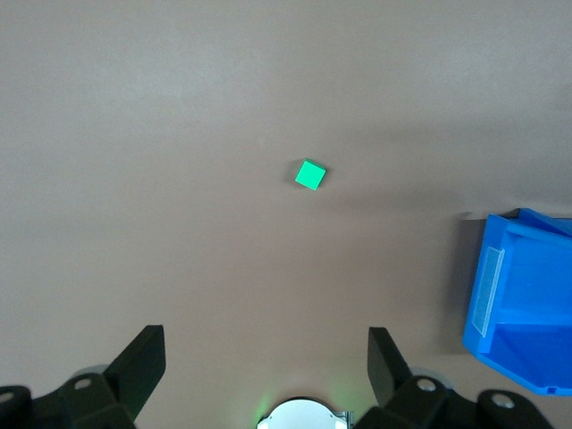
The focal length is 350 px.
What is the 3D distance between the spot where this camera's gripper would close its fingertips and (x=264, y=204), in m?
0.418

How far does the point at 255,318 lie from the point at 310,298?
11.0 centimetres

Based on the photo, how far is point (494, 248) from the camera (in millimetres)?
526

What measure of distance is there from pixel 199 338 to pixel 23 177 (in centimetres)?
41.0

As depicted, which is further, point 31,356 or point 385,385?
point 31,356

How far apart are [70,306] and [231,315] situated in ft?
1.001

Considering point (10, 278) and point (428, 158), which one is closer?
point (428, 158)

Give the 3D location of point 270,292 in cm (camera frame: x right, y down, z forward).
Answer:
(-3.3, 13.3, 62.0)

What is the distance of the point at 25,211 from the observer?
0.589 m

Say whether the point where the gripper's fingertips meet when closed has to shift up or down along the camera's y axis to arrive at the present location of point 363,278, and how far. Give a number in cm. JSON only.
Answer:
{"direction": "down", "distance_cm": 4.3}

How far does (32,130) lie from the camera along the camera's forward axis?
1.796 ft

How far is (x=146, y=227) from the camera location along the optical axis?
0.590 m

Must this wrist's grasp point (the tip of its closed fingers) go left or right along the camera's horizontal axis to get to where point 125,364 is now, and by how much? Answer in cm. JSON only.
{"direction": "left", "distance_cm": 4.5}

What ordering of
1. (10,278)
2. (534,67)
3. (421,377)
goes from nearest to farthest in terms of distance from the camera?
(421,377)
(534,67)
(10,278)

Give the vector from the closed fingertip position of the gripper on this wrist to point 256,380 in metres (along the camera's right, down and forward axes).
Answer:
(-0.054, 0.258, 0.517)

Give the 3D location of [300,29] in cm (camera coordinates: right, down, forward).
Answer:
(1.7, -26.9, 49.2)

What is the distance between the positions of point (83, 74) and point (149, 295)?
379mm

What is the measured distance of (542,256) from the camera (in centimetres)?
58.3

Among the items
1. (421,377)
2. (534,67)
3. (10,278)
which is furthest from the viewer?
(10,278)

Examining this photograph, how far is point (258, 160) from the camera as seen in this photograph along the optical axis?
55.1cm

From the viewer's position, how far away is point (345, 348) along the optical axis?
65.1 centimetres

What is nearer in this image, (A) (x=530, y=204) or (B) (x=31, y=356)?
(A) (x=530, y=204)

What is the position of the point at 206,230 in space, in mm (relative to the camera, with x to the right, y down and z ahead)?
(-140, 20, 588)

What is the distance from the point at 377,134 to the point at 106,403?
20.20 inches

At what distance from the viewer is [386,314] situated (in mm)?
626

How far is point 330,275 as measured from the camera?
0.607 meters

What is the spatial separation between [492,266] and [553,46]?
0.325 m
